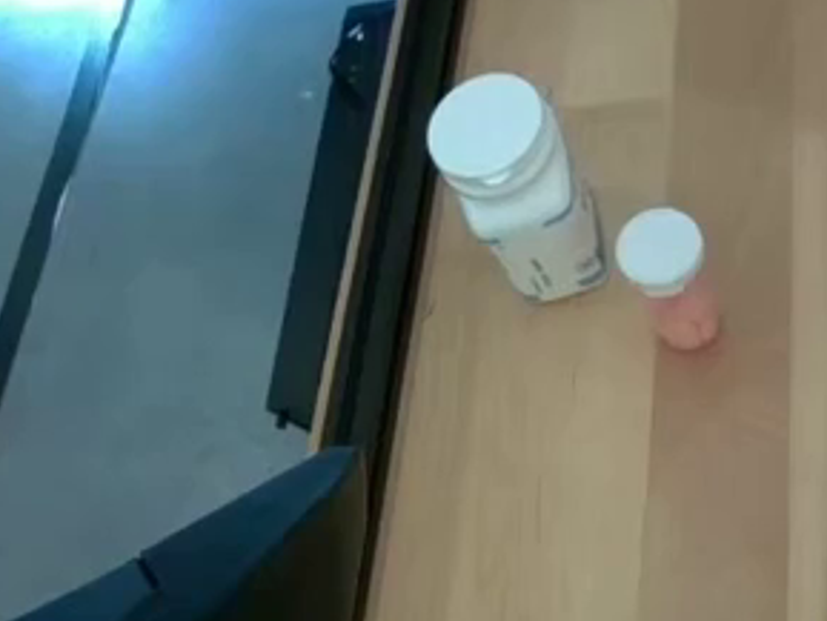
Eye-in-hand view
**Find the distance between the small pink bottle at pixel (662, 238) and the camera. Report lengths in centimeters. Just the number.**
28.2

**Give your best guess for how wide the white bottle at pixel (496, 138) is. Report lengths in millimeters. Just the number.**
37

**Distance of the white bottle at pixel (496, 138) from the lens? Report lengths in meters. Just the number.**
0.289

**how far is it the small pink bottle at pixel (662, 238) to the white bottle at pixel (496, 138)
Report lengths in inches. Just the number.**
2.4

